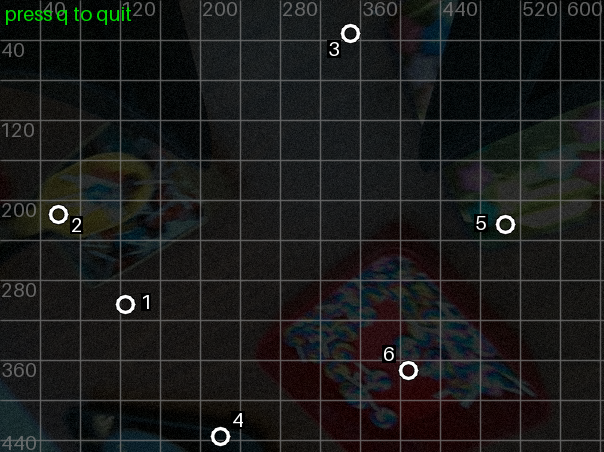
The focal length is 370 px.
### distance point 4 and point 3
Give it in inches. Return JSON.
{"answer_in": 19.8}

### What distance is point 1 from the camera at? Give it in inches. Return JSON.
{"answer_in": 18.1}

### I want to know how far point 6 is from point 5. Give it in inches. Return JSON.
{"answer_in": 6.9}

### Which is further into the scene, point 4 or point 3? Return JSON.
{"answer": "point 4"}

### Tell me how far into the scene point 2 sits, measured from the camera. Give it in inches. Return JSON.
{"answer_in": 13.0}

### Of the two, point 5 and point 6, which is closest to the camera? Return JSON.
{"answer": "point 5"}

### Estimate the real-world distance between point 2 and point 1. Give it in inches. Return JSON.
{"answer_in": 6.7}

